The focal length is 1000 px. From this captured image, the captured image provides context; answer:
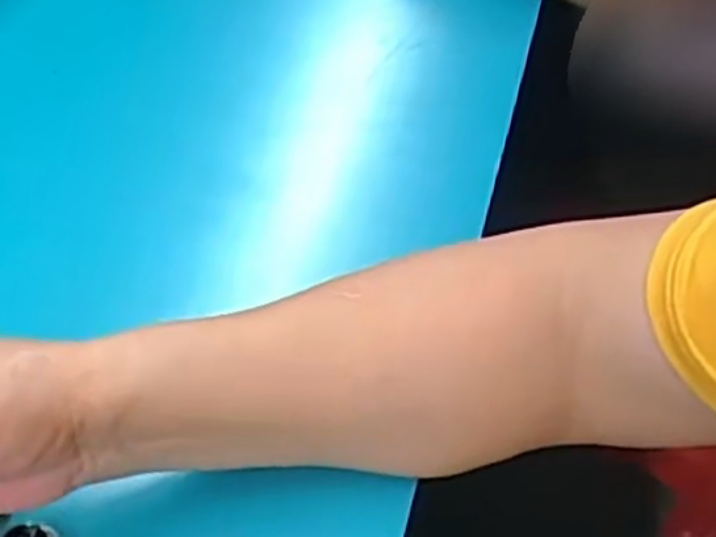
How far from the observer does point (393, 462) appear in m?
0.386

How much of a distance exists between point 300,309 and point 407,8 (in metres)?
0.344

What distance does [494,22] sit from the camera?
2.148 ft

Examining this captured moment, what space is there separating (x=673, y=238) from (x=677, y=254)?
1.0cm

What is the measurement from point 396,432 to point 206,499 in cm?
8.6

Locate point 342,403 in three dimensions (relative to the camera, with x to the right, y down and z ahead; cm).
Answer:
(-0.6, 5.0, 36.2)

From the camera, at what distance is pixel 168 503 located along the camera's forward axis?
0.393 meters

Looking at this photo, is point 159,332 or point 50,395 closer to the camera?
point 50,395

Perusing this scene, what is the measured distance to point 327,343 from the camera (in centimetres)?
36.2

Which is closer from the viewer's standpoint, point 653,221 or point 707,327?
point 707,327

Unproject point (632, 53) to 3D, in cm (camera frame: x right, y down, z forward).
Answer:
(17.1, -13.3, 64.7)

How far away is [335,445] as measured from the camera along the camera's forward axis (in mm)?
370

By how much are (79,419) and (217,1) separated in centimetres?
40.7

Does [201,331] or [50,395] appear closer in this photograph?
[50,395]

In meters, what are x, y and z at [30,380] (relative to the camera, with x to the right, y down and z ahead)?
(-0.106, 0.036, 0.315)

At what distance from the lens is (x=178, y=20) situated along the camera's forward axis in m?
0.661

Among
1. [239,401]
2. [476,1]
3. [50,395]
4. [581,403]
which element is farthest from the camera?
[476,1]

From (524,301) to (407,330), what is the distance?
0.045m

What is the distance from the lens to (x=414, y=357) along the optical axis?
36.7 cm

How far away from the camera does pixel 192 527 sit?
39.2cm

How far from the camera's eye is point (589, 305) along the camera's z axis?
374mm

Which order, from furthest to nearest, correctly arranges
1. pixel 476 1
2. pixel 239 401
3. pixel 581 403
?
1. pixel 476 1
2. pixel 581 403
3. pixel 239 401

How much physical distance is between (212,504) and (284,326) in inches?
3.45
